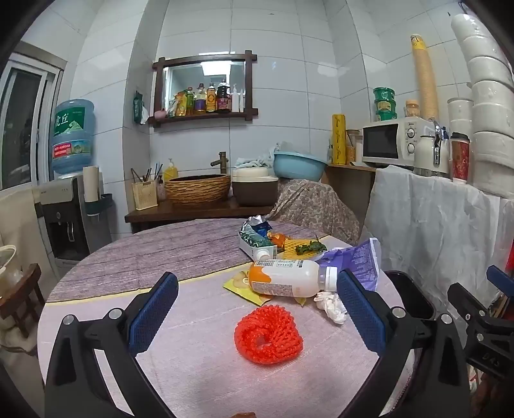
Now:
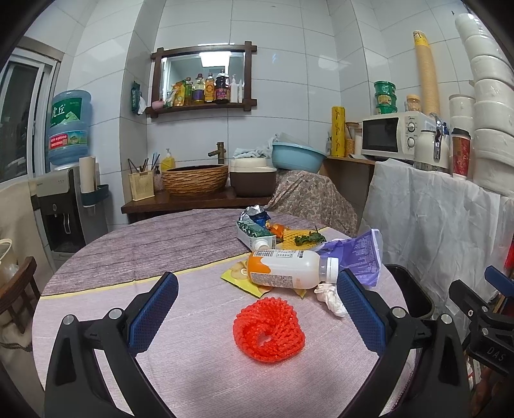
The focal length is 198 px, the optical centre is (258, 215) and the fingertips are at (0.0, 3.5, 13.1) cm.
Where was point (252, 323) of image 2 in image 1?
[251, 328]
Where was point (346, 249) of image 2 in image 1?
[346, 258]
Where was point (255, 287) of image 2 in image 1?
[256, 295]
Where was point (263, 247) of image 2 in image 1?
[264, 257]
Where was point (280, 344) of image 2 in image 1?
[278, 345]
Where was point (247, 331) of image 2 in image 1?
[246, 335]
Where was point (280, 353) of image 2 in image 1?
[278, 353]
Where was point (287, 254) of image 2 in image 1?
[287, 263]
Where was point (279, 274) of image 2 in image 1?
[279, 283]
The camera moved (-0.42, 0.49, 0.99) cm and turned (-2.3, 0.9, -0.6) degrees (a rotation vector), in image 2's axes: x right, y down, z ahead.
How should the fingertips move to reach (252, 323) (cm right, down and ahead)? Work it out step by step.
In image 1: (251, 328)
Lens distortion: too large to triangulate
Estimated depth ≈ 19.3 cm
Right of the camera ≈ -0.7 cm
Down from the camera ≈ 11.8 cm
From the fingertips = (right, down, depth) - fingertips = (-0.7, 11.8, 19.3) - (0.0, 3.5, 13.1) = (-0.7, 8.3, 6.2) cm
Would closing now pinch that exact spot? no
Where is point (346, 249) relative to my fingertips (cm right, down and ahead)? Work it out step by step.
In image 1: (346, 258)
Lens distortion: small
Corrected for the turn = (346, 258) rotated by (2.3, -0.9, 0.6) degrees = (341, 250)
Parallax in x = 341 - 346 = -5 px, too small to triangulate
Estimated depth ≈ 33.0 cm
Right of the camera ≈ 16.1 cm
Down from the camera ≈ 6.2 cm
From the fingertips = (right, down, depth) - fingertips = (16.1, 6.2, 33.0) - (0.0, 3.5, 13.1) = (16.1, 2.7, 19.9) cm
Would closing now pinch that exact spot? no
